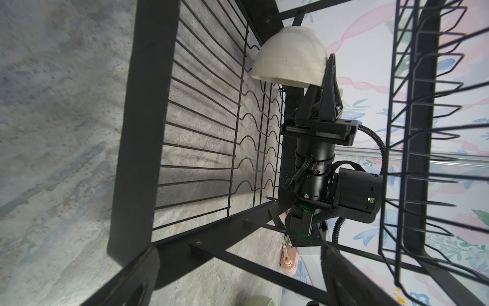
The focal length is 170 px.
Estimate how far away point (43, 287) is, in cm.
11.1
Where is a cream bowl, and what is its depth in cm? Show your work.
Pixel: (288, 57)
Edges: (259, 49), (326, 62)
Span in pixels = √((326 − 259)² + (62 − 49)²) = 68 px
Real span ≈ 9.0 cm
Distance = focal length × real span / span in pixels = 170 × 9.0 / 68 = 22.5 cm
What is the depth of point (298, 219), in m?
0.282
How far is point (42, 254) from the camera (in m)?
0.109
